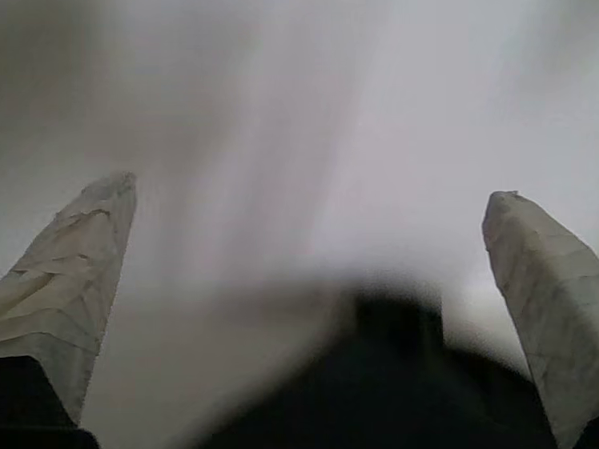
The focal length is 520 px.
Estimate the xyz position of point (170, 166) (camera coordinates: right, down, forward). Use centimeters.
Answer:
(-9.6, -4.2, 37.2)

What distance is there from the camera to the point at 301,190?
0.414m

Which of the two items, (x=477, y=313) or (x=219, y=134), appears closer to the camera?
(x=219, y=134)

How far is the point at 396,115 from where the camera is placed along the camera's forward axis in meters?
0.395

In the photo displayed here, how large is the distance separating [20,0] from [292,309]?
32.8cm

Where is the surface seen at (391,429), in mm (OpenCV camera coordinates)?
(61, 138, 355)

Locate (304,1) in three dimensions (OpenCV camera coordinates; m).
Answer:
(0.002, -0.142, 0.328)

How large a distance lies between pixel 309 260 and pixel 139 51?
0.226 metres

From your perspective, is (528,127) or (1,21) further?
(528,127)

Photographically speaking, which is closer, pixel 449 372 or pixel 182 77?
pixel 182 77

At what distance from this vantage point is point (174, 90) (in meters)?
0.338

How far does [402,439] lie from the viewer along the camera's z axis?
13.81 inches

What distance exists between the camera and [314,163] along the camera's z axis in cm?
40.1

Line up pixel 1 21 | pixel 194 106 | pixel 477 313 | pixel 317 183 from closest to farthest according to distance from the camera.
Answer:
1. pixel 1 21
2. pixel 194 106
3. pixel 317 183
4. pixel 477 313

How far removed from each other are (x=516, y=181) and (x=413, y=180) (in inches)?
4.04

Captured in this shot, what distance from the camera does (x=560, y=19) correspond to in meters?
0.389

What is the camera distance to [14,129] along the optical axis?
12.94 inches

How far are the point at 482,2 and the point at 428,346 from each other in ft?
0.895

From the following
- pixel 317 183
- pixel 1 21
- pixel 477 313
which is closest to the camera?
pixel 1 21

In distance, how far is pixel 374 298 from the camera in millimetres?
510

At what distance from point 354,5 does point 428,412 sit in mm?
283

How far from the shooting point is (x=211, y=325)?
18.07 inches

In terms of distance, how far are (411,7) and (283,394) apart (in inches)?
11.09
